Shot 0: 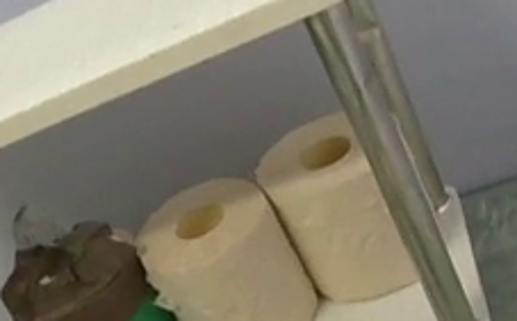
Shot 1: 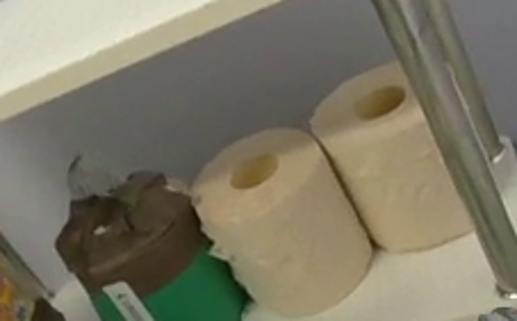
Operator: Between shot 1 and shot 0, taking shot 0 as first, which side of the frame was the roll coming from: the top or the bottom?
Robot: the bottom
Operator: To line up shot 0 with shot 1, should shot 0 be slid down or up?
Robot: up
